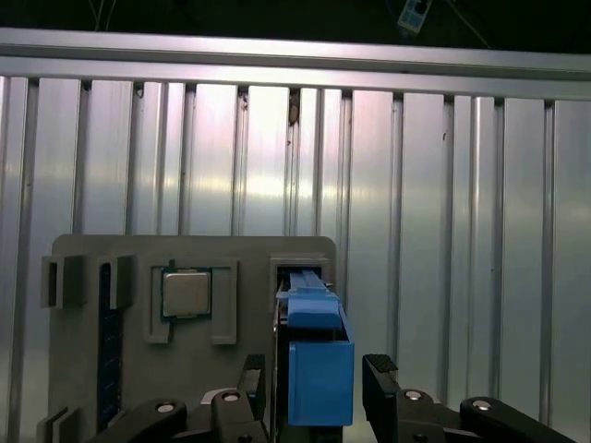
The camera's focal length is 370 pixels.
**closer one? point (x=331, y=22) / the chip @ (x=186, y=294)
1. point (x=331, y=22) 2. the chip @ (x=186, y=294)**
2

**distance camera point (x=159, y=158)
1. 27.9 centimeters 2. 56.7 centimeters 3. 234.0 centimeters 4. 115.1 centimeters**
1

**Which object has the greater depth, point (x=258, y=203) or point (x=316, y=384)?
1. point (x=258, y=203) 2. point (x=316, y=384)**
1

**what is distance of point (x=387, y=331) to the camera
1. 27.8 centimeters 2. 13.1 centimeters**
1

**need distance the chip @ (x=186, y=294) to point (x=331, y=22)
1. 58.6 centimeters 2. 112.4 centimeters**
2

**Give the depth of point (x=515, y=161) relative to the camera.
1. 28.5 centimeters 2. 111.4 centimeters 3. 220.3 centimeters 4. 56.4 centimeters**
1

